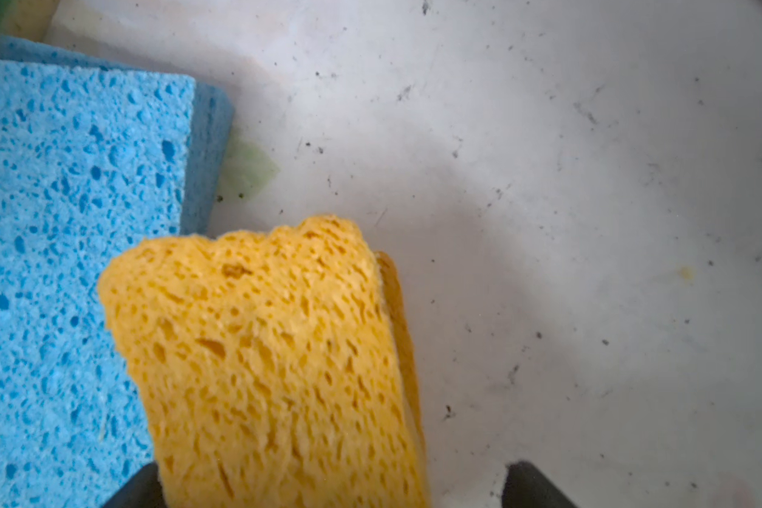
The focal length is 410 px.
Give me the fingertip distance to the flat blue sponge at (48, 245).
3.9 inches.
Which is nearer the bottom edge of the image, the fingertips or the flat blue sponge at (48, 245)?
The fingertips.
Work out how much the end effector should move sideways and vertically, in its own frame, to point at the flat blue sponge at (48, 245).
Left by 3.2 inches, then up by 1.4 inches.
